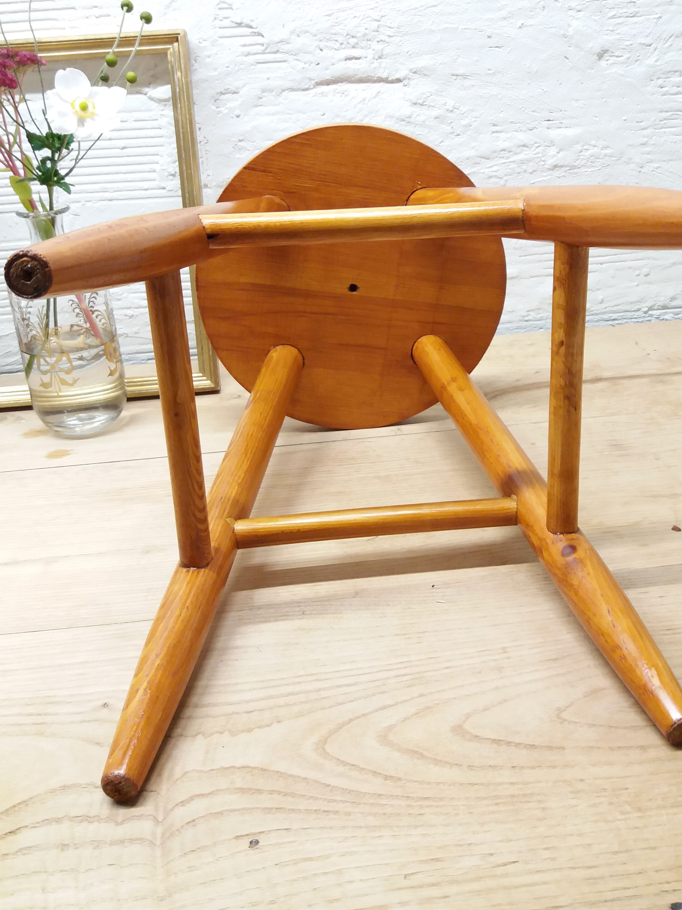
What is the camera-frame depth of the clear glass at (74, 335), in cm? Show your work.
Edge pixels: (43, 211), (87, 433)
Physical size across the line of sight ≈ 22.1 cm
Size in the image = sqrt((87 - 43)^2 + (433 - 211)^2) = 226 px
Focal length ≈ 880 px
Distance from the camera = focal length * physical size / size in the image = 880 * 22.1 / 226 = 86.1 cm
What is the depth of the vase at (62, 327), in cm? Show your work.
Edge pixels: (42, 212), (86, 434)
Physical size across the line of sight ≈ 22.1 cm
Size in the image = sqrt((86 - 42)^2 + (434 - 212)^2) = 226 px
Distance from the camera = focal length * physical size / size in the image = 880 * 22.1 / 226 = 86.1 cm
